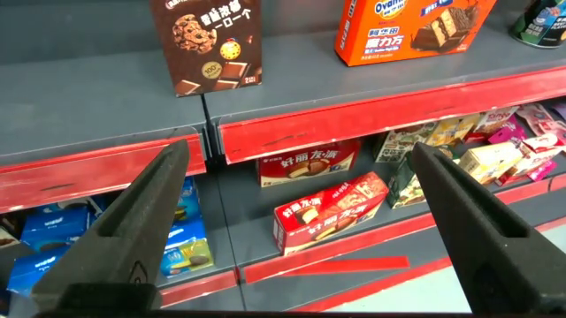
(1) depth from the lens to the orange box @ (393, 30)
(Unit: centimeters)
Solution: 30.3cm
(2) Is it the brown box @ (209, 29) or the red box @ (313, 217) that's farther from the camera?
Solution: The red box
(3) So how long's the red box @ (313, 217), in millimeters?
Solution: 255mm
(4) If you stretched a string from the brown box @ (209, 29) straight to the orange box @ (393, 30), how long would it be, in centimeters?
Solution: 19.3cm
